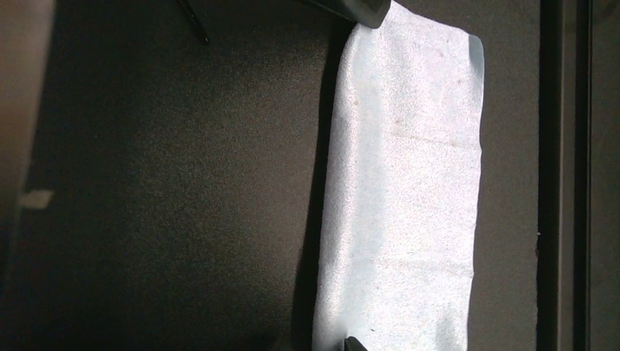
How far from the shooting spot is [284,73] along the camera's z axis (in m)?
0.12

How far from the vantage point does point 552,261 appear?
0.14 metres

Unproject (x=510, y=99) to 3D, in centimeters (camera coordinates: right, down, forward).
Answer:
(8.7, -3.5, 13.9)

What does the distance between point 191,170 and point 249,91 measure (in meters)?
0.03

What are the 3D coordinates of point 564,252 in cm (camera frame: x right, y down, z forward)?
(11.5, 3.4, 14.3)

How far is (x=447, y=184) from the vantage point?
12.8 centimetres

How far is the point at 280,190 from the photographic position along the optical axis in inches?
4.43

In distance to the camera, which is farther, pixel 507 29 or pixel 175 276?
pixel 507 29

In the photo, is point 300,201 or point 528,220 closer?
point 300,201

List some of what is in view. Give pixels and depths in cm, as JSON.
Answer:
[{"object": "cloth", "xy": [402, 191], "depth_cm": 12.2}]

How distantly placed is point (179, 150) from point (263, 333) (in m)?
0.07

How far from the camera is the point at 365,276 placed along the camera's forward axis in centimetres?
11.5

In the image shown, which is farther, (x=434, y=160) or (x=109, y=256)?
(x=434, y=160)

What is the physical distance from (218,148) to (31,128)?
5.5cm

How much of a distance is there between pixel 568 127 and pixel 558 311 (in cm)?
8.4

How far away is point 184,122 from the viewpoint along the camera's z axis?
0.11 m

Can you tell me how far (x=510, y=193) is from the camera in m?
0.14

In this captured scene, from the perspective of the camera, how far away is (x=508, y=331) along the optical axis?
0.438 feet
